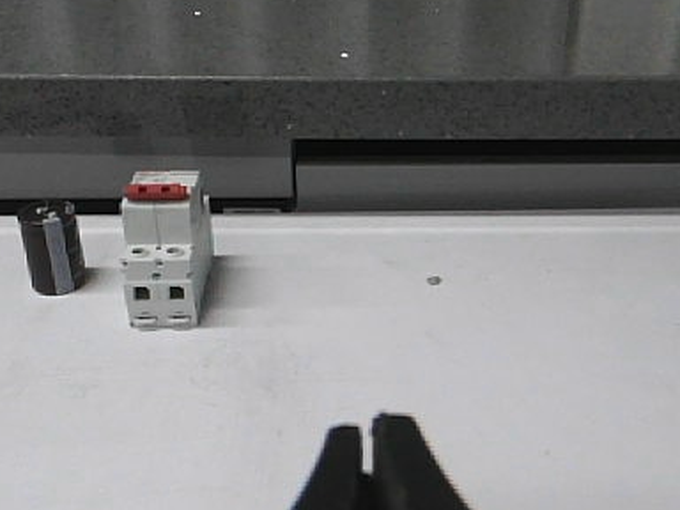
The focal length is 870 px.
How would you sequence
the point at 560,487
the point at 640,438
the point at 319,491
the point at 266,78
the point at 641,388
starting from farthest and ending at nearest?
the point at 266,78 → the point at 641,388 → the point at 640,438 → the point at 560,487 → the point at 319,491

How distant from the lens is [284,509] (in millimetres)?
351

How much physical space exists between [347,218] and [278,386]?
183mm

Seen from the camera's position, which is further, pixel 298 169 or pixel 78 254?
pixel 298 169

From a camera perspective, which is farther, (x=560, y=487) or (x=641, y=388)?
(x=641, y=388)

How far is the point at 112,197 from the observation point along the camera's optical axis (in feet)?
1.925

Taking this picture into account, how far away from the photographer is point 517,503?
1.157ft

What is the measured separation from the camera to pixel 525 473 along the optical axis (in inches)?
14.45

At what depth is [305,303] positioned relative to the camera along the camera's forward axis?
48.5 centimetres

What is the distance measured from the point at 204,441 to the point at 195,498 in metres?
0.034

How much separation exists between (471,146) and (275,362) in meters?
0.230

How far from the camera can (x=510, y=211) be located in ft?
1.931

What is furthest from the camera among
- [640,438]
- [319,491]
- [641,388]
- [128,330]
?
[128,330]

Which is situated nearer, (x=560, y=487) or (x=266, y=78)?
(x=560, y=487)

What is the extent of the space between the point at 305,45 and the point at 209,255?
193mm

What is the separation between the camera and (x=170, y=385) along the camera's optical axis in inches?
16.57

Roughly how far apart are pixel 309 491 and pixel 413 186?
0.500m

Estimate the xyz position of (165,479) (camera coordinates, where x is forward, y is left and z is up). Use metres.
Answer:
(0.366, 0.072, -0.093)

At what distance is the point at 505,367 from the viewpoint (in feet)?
1.426

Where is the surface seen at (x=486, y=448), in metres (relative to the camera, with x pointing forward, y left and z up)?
(0.381, -0.064, -0.085)

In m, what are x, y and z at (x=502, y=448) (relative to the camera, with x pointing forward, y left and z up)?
(0.381, -0.071, -0.085)

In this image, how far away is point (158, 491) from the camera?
360mm

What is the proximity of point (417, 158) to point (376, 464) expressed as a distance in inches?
19.30
